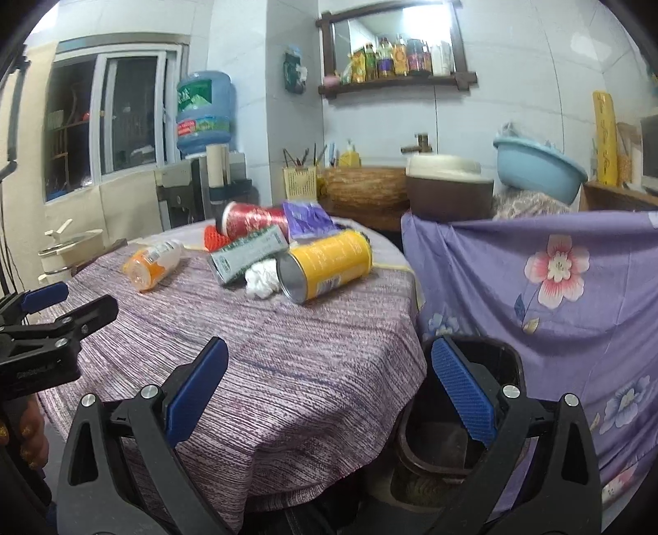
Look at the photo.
[INFO] nearest pick (the point at 313,105, the table near 288,354): The table near 288,354
[INFO] range delta the point at 194,145 minus the point at 492,202: 26 centimeters
[INFO] the point at 309,361 z distance from camera: 22 centimeters
